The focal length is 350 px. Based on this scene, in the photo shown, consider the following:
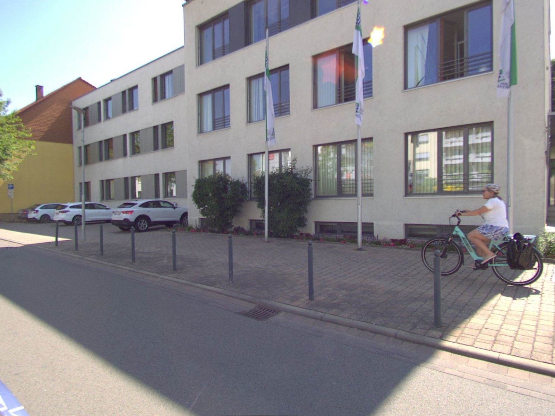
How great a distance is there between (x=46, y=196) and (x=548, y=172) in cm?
3523

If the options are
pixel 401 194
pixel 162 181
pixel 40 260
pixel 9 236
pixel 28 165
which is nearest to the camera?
pixel 40 260

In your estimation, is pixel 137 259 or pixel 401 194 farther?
pixel 401 194

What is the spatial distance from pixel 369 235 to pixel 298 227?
2441mm

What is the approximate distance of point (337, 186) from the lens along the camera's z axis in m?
12.7

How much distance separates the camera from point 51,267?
828 cm

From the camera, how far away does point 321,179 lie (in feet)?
44.3

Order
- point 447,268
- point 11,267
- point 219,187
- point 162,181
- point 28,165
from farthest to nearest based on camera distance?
point 28,165
point 162,181
point 219,187
point 11,267
point 447,268

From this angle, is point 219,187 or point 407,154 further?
point 219,187

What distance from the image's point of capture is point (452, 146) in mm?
10595

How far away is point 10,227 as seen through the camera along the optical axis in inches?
911

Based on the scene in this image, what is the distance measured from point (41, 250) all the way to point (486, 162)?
14.4 m

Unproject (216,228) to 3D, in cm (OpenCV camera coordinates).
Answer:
(-258, 83, 1450)

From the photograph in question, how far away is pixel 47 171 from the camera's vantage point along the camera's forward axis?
3065 centimetres

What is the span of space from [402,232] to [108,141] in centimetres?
2609

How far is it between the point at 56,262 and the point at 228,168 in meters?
8.84

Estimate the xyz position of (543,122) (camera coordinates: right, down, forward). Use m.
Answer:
(6.61, -2.06, 8.89)

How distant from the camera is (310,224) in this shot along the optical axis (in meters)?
13.1

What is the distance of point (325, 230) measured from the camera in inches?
477

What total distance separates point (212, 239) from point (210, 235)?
1.11m

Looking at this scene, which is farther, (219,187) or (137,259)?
(219,187)

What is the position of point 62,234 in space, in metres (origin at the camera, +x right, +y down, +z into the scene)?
(-10.70, 1.29, 16.81)

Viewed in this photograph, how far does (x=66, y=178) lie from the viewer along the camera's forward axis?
31.9m
